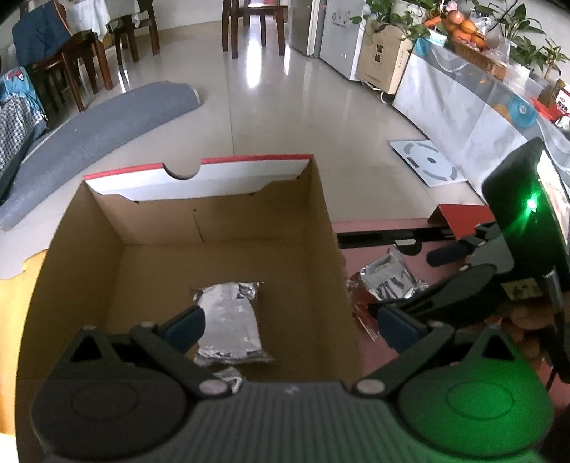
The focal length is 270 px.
quick check: the surface at column 506, row 284 or the surface at column 419, row 44 closer to cam?
Answer:
the surface at column 506, row 284
quick check: the surface at column 151, row 53 or the surface at column 430, row 120 closer to cam?
Answer:
the surface at column 430, row 120
quick check: the surface at column 384, row 298 or the surface at column 363, row 59 closer to cam?
Answer:
the surface at column 384, row 298
